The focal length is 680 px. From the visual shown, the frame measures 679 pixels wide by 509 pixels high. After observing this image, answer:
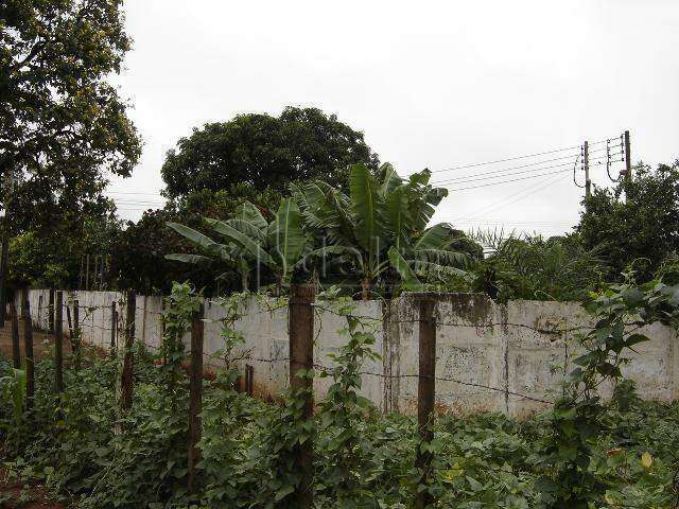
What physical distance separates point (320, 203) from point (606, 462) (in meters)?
9.59

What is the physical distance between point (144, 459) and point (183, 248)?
978 centimetres

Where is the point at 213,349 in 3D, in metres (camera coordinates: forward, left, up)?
(12.41, 2.31, -1.74)

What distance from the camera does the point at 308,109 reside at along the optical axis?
28.4 m

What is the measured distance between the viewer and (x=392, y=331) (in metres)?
8.05

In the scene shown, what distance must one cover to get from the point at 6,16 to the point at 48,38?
0.80m

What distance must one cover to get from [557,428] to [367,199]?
28.0ft

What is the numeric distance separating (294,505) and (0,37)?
37.8 ft

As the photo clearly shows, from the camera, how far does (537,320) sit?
8.70 m

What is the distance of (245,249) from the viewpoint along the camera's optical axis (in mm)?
13062

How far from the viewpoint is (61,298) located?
25.0 ft

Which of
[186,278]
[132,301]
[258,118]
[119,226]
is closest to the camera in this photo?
[132,301]

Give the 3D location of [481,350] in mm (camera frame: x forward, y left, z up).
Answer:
(8328, -1744, -1182)

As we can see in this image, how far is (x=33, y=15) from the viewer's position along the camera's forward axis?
1258 centimetres

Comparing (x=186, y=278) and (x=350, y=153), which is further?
(x=350, y=153)

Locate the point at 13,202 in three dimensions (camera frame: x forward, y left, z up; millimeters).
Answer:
(14242, 6870, 1106)

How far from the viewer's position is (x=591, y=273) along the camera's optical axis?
453 inches

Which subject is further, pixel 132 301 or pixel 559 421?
pixel 132 301

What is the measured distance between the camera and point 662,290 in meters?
2.56

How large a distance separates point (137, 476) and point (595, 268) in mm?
8702

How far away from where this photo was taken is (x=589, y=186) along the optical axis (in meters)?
23.2

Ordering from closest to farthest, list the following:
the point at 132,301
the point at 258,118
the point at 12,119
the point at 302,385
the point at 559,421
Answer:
the point at 559,421, the point at 302,385, the point at 132,301, the point at 12,119, the point at 258,118

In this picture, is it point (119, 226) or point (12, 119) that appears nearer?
point (12, 119)
